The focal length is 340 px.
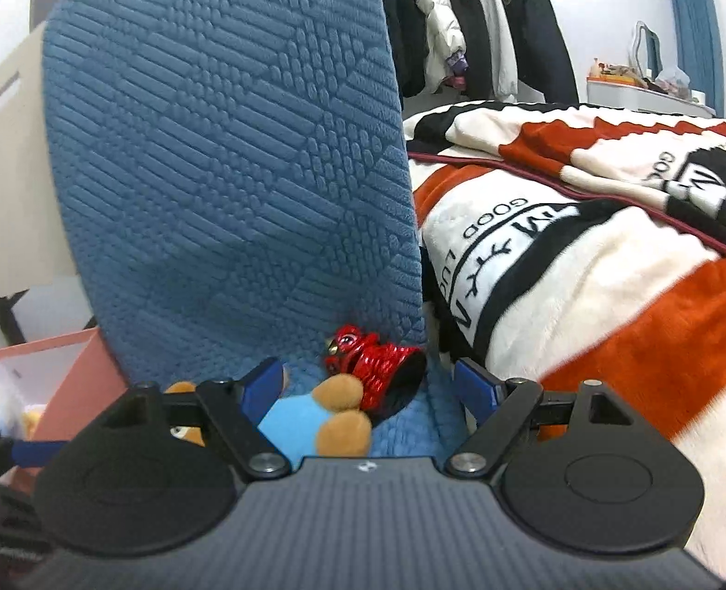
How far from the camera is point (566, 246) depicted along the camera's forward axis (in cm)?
19.2

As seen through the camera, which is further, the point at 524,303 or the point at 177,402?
the point at 524,303

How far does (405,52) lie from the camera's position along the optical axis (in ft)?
3.393

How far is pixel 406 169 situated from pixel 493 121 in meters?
0.256

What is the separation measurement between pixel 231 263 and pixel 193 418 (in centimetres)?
18.6

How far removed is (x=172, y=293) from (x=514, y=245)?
270 millimetres

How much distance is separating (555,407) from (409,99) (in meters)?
1.524

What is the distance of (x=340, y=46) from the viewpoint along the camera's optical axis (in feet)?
0.606

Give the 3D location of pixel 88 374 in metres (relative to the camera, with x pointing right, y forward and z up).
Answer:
(-0.292, 0.269, -0.086)

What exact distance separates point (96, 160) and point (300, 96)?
0.176m

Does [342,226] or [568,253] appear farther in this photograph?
[342,226]

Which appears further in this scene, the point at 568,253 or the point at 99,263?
the point at 99,263

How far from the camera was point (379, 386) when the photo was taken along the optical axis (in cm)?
27.0

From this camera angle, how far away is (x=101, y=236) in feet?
0.730

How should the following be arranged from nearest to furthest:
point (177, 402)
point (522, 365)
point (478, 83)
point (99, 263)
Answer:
point (177, 402), point (522, 365), point (99, 263), point (478, 83)

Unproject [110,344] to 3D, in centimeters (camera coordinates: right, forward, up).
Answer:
(-24.5, 26.3, -5.0)

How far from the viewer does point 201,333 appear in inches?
10.77

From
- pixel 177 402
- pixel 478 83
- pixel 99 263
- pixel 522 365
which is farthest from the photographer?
pixel 478 83

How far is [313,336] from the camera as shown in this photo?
286 millimetres

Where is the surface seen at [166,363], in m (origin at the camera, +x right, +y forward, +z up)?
(-0.186, 0.282, -0.066)

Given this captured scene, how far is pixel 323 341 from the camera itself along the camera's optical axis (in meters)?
0.289

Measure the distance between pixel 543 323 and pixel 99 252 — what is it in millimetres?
337

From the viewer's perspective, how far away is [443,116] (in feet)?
1.501
